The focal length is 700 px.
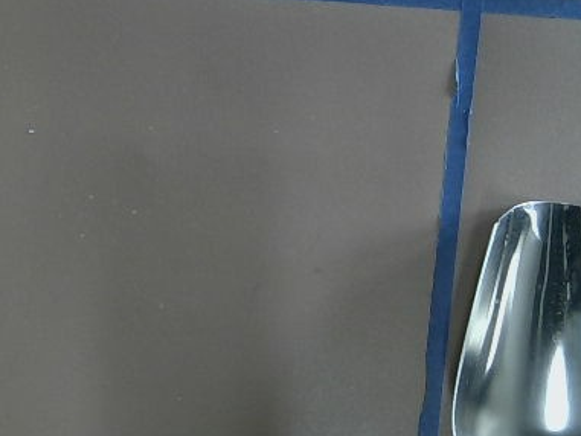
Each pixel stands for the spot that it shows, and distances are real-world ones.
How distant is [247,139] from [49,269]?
122 mm

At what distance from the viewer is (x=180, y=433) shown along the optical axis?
14.26 inches

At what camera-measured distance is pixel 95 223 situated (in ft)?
1.181

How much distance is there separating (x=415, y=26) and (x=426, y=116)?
44 mm

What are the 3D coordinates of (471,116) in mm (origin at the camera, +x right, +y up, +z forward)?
(89, 50, 344)

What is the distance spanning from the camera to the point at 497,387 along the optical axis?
0.333m

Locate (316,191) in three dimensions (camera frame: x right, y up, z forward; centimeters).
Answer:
(1.3, 1.3, 35.1)

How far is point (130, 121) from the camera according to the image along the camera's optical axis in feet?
1.169

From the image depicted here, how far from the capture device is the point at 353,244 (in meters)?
0.351

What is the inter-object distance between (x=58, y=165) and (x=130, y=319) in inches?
3.41

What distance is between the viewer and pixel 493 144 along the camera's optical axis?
13.54 inches

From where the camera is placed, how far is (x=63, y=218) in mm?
361

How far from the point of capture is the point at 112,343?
362 mm

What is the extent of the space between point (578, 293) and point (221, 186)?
179 millimetres

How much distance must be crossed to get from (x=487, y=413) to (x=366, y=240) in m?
0.100

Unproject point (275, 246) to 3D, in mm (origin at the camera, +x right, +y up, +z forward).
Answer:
(-8, -14, 354)

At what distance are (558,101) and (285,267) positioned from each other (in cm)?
15.6

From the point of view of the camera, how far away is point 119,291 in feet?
1.184
